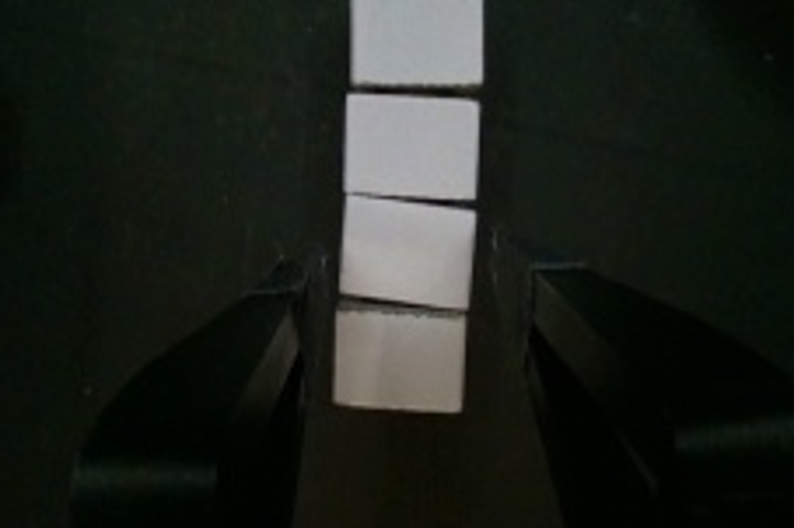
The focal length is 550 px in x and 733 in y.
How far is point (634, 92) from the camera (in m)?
0.18
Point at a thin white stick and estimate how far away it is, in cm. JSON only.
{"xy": [410, 190], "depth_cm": 15.4}
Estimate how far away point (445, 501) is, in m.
0.19
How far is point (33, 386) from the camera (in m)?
0.20
